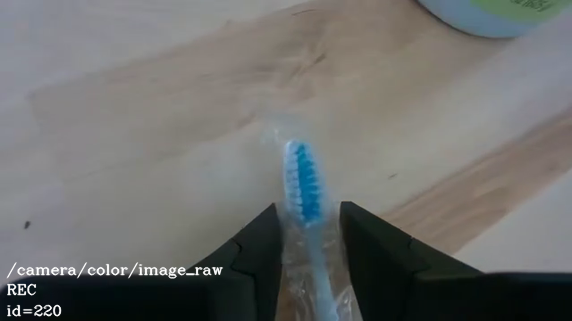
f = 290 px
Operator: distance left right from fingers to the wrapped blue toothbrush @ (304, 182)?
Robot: left by 0.4 centimeters
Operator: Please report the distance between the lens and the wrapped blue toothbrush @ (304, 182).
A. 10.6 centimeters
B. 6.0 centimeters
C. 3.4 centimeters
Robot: A
